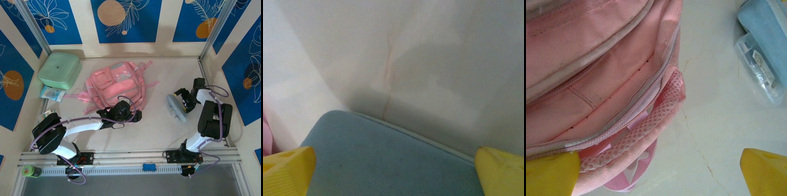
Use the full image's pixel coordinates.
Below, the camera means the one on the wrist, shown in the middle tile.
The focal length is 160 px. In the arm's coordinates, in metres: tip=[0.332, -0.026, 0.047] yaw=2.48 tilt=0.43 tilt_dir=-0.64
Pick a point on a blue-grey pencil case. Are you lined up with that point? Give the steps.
Blue-grey pencil case: at (385, 159)
Going straight down, the gripper lands at: (395, 155)
Gap right in the image ≈ -0.004 m
Gap up in the image ≈ -0.001 m
Image right, in the arm's axes = (cos(yaw), sin(yaw)) = (cos(2.48), sin(2.48)) = (-0.789, 0.614)
Image up, in the arm's axes = (-sin(yaw), cos(yaw)) = (-0.614, -0.789)
Move = gap right × image right + gap up × image up = -0.004 × (-0.789, 0.614) + (-0.001) × (-0.614, -0.789) = (0.004, -0.002) m
New position = tip + move = (0.332, -0.026) + (0.004, -0.002) = (0.336, -0.028) m
Length of the move = √(0.004² + (-0.002)²) = 0.004 m
Lined up (within 0.02 m)? 0.004 < 0.02, so yes
